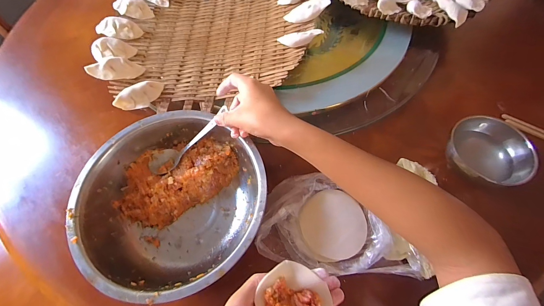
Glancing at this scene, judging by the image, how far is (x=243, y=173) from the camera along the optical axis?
388 mm

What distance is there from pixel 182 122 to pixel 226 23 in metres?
0.254

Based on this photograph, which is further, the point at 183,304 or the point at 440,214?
the point at 183,304

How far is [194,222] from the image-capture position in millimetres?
375

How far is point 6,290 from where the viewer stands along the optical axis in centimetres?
63.4

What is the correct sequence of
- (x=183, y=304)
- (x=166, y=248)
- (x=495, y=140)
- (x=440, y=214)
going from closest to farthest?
1. (x=440, y=214)
2. (x=183, y=304)
3. (x=166, y=248)
4. (x=495, y=140)

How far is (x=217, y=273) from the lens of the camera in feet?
0.871

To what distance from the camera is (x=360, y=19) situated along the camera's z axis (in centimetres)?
53.3

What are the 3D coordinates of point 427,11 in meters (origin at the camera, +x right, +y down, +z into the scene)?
(0.283, -0.257, 0.461)

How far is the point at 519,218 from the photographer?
387mm

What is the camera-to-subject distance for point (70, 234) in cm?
28.9

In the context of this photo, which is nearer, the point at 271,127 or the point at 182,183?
the point at 271,127

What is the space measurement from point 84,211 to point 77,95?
30.4cm

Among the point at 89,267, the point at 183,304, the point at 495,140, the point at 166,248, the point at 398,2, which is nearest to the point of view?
the point at 89,267

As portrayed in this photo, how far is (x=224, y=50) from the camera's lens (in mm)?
469

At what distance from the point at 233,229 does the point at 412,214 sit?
23.1cm

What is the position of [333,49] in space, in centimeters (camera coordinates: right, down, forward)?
(11.7, -19.5, 47.9)

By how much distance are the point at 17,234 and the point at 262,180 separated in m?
0.376

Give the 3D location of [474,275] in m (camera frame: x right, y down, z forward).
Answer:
(0.179, 0.108, 0.224)

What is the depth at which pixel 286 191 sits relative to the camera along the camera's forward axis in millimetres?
352

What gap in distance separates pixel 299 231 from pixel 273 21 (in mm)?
390

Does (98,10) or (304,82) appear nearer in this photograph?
(304,82)

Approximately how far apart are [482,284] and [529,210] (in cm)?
27.8
